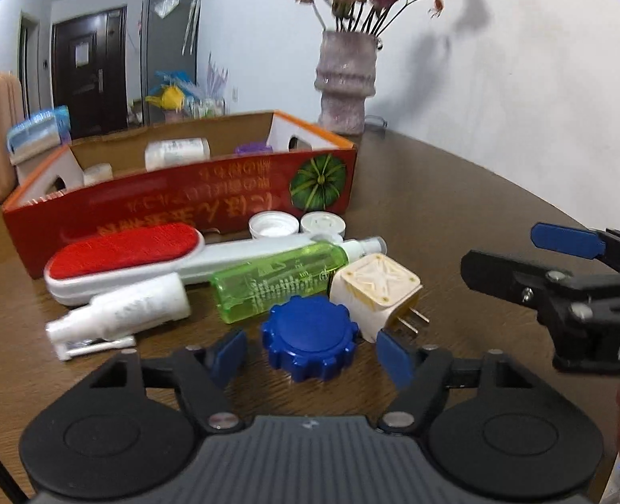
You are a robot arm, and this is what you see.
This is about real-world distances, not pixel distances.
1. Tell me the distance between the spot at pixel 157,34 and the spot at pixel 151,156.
285.8 cm or so.
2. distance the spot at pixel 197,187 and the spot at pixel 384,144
47.8 cm or so.
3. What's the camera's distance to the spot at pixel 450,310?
I'd estimate 20.0 cm.
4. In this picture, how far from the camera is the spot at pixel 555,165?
Approximately 41.7 cm.
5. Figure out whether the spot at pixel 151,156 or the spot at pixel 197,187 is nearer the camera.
The spot at pixel 197,187 is closer to the camera.
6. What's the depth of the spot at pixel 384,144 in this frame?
59.1 cm.
